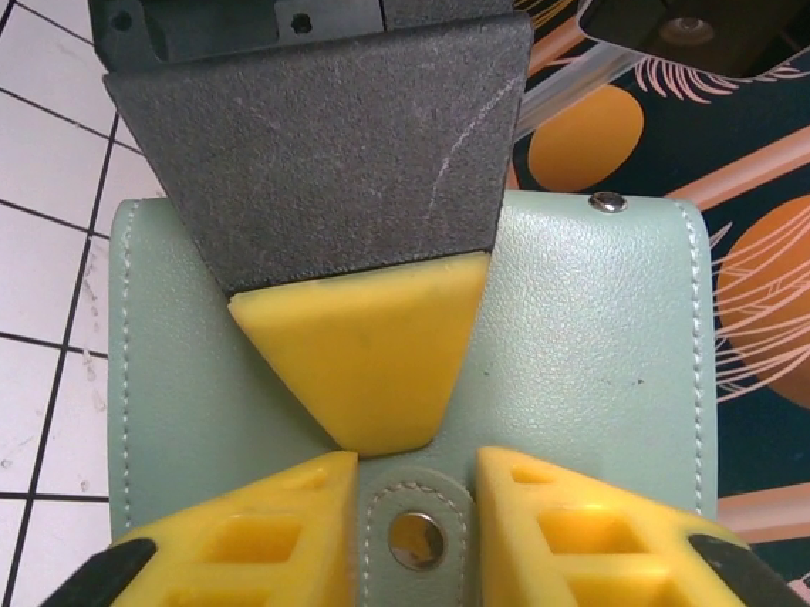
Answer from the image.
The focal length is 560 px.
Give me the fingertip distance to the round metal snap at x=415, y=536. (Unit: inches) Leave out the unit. 0.4
